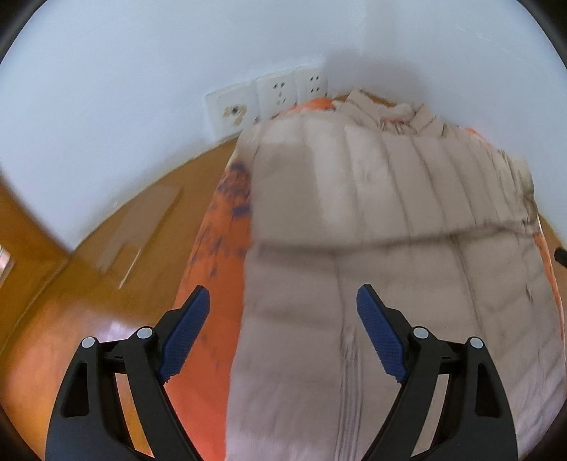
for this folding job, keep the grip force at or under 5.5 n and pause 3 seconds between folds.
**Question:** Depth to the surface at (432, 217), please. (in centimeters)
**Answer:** 18.5 cm

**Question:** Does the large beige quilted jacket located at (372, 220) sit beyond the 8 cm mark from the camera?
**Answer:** Yes

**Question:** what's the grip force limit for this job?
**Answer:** the grip force limit is 5.5 n.

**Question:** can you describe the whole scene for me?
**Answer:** a beige padded garment is laid out on an orange-brown surface with its top part folded over. behind it is a pale wall with white outlets, and dark gripper fingers reach in from the bottom of the view. bright spots of light are scattered across the left side.

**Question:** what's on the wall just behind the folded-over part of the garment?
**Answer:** there are white outlets on the wall right behind it.

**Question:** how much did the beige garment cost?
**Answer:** can't tell that from the photo.

